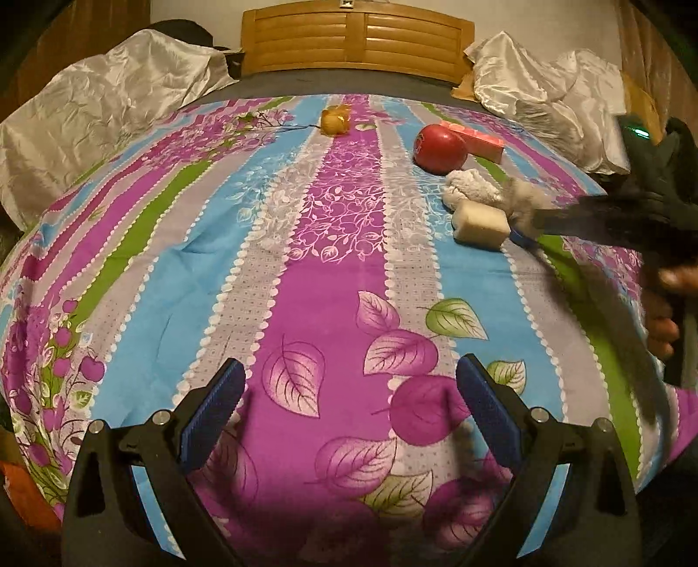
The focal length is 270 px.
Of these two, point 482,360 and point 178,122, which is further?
point 178,122

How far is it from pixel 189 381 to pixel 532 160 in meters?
0.67

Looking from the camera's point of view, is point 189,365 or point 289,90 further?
point 289,90

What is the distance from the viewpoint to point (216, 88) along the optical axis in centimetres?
98.3

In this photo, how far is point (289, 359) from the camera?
0.464ft

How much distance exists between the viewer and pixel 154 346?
0.449 feet

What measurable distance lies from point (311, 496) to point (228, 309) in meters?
0.12

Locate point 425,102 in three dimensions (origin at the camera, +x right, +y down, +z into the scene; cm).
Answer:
(25.5, -64.4, 73.5)

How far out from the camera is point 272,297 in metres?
0.17

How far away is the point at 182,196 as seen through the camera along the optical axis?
0.26m

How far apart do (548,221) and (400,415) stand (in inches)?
8.22

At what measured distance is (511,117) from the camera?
0.79 metres

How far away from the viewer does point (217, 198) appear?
252mm

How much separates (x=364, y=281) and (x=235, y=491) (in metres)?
0.15

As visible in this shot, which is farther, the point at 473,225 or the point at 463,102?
the point at 463,102

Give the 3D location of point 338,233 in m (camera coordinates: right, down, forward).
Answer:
(-0.010, -0.046, 0.219)

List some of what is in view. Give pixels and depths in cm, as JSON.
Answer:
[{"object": "bed", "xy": [305, 271], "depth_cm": 19.1}]

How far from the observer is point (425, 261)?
20.5 cm
